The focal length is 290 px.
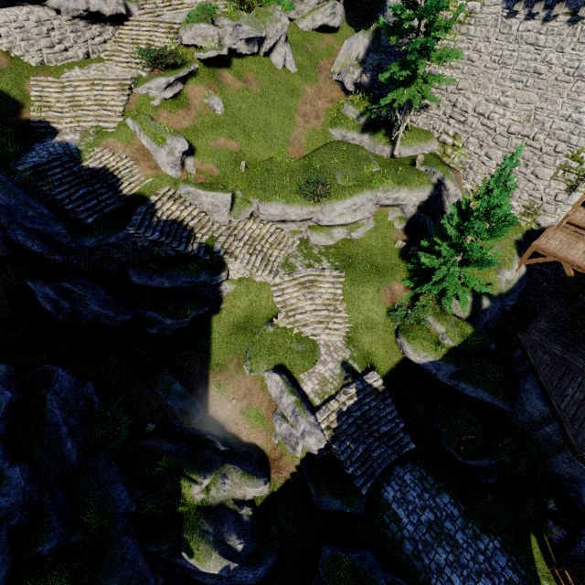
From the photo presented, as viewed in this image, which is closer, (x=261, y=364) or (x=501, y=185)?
(x=501, y=185)

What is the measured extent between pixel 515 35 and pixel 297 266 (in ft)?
51.9

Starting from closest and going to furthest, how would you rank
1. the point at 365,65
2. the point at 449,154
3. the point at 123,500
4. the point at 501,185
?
the point at 123,500, the point at 501,185, the point at 449,154, the point at 365,65

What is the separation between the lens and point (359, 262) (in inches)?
671

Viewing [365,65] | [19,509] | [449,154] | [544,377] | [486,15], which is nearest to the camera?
[19,509]

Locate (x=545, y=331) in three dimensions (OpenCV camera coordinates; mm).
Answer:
(12812, 1969, 14828)

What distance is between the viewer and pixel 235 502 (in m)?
12.6

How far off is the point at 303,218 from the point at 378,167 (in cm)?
579

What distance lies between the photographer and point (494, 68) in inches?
622

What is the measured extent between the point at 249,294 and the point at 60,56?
60.8ft

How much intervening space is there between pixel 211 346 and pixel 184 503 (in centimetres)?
737

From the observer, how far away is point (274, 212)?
17.3 meters

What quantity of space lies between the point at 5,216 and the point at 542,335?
84.4 ft

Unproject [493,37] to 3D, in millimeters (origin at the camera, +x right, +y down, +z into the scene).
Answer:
(10434, -13238, 15211)

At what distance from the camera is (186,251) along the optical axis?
15.3 meters

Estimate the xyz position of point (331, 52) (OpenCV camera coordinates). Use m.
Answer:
(3.14, -19.41, 23.66)

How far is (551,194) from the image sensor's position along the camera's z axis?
644 inches

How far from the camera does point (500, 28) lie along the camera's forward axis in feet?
48.7

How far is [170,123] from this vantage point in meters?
17.5

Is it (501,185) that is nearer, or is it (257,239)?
(501,185)

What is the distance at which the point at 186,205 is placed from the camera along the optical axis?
16.7 meters

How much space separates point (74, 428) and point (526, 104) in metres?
25.9

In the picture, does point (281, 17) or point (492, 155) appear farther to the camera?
point (281, 17)
